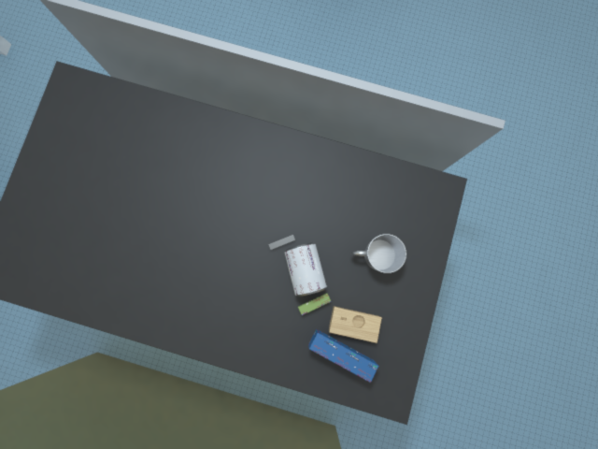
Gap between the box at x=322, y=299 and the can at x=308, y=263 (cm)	1.2cm
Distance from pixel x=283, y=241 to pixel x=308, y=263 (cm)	10.2cm
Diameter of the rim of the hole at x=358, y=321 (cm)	2.9cm
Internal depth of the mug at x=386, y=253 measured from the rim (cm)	7.1cm
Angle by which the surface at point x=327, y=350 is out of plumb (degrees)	90 deg
